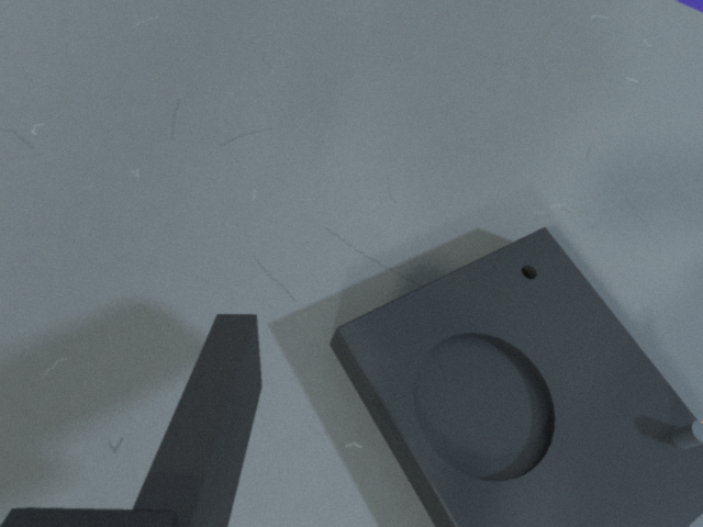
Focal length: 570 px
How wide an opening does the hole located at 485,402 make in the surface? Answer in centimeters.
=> 4.0 cm
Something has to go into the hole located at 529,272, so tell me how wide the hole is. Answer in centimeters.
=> 0.5 cm
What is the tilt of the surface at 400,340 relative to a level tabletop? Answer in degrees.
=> 0 degrees
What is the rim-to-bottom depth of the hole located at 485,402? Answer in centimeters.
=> 0.4 cm
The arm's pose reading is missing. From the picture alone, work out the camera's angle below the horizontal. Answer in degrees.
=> 59 degrees
